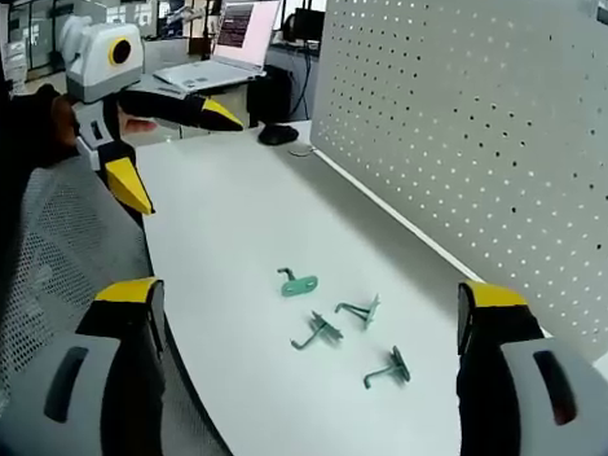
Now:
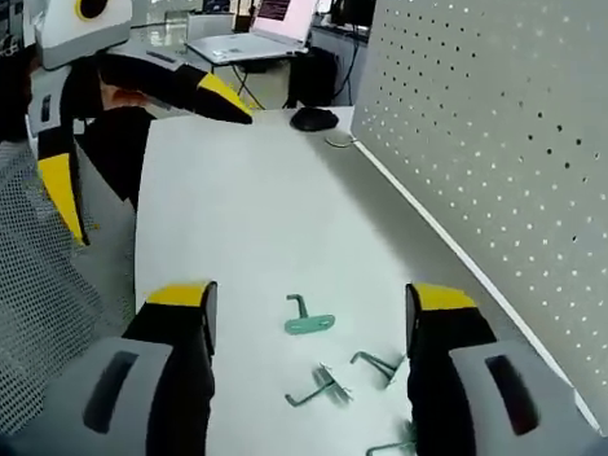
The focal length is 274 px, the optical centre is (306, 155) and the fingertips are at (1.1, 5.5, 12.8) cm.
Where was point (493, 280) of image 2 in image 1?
[450, 251]
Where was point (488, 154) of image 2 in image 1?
[433, 153]
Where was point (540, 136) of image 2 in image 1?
[475, 135]
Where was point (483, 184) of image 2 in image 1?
[432, 177]
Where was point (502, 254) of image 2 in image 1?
[457, 231]
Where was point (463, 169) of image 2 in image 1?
[415, 167]
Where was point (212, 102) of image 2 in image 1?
[215, 121]
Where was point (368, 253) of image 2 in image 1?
[339, 235]
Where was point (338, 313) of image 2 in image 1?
[318, 274]
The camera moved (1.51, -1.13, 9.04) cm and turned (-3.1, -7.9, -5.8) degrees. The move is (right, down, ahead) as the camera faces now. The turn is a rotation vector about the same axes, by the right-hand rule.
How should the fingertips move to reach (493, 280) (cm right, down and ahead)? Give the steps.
In image 1: (450, 251)
Lens distortion: too large to triangulate
Depth by eye ≈ 24.7 cm
Right of the camera ≈ 22.4 cm
Down from the camera ≈ 15.0 cm
Offset = (right, down, depth) - fingertips = (22.4, 15.0, 24.7) - (1.1, 5.5, 12.8) = (21.3, 9.5, 11.9) cm
Is that point where the fingertips would close? no
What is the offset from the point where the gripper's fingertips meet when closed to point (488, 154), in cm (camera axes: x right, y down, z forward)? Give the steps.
In image 1: (433, 153)
Lens distortion: too large to triangulate
Depth by eye ≈ 25.8 cm
Right of the camera ≈ 20.3 cm
Down from the camera ≈ -0.1 cm
Offset = (right, down, depth) - fingertips = (20.3, -0.1, 25.8) - (1.1, 5.5, 12.8) = (19.2, -5.6, 13.0) cm
Is that point where the fingertips would close? no
